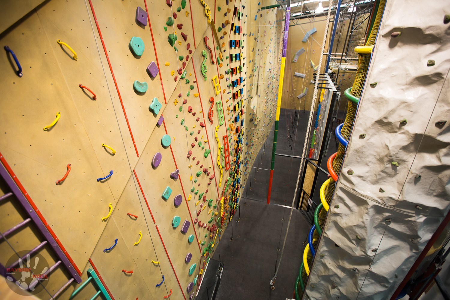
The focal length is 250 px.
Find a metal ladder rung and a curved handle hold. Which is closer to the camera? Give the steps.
Metal ladder rung: pixel (28, 253), depth ≈ 240.6 cm
Curved handle hold: pixel (16, 60), depth ≈ 211.0 cm
Comparison: 211.0 < 240.6
Answer: curved handle hold
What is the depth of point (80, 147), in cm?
275.5
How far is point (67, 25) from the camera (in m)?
2.48
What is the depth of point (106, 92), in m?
2.96
